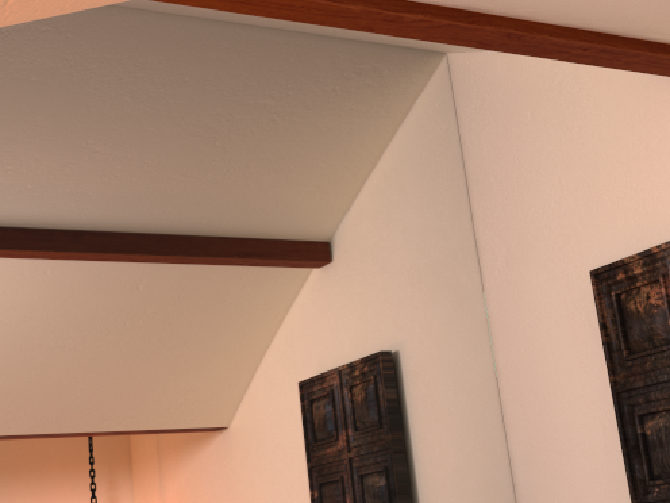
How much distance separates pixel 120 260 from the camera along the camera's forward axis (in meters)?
3.16

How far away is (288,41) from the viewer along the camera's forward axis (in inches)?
144

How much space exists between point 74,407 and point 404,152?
134cm

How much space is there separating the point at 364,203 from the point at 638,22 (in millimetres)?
1295

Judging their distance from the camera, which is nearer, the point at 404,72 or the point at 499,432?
the point at 499,432

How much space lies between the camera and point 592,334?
325 centimetres

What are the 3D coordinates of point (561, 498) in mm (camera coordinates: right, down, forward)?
(637, 694, 3345)

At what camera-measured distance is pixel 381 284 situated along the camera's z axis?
3.52 meters

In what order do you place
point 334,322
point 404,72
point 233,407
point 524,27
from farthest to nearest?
point 404,72, point 334,322, point 233,407, point 524,27

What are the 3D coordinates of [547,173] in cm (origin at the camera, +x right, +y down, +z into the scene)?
(62, -22, 345)

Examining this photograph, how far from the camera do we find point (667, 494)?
114 inches

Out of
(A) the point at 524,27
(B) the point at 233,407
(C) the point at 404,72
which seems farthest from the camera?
(C) the point at 404,72

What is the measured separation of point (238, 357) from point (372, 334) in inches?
17.0

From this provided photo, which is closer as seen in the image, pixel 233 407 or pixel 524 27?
pixel 524 27

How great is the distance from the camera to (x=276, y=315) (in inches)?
131

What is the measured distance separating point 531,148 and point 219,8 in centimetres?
138

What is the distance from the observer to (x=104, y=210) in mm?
3188

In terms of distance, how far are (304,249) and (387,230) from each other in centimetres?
30

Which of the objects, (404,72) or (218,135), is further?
(404,72)

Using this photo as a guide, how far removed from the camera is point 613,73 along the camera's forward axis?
3230 millimetres

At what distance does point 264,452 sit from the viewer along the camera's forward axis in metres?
3.19

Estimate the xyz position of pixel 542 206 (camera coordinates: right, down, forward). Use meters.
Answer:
(0.60, -0.13, 3.47)

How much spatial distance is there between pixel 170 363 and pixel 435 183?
1085 millimetres
